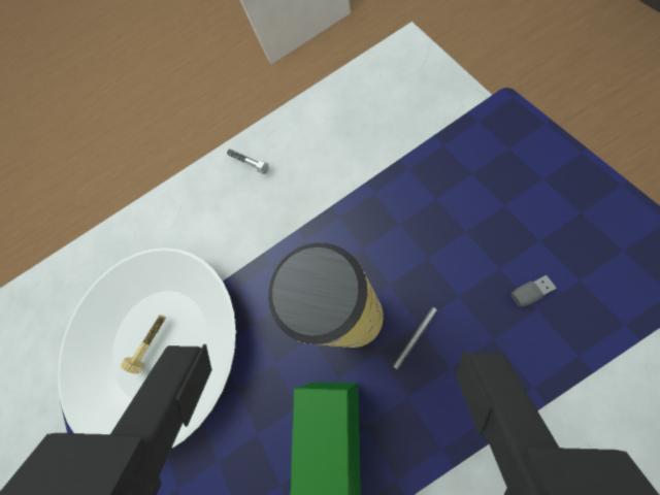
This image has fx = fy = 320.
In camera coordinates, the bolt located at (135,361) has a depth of 0.303 m.
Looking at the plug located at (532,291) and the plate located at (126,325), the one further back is the plate.
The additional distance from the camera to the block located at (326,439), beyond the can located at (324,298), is 0.053 m.
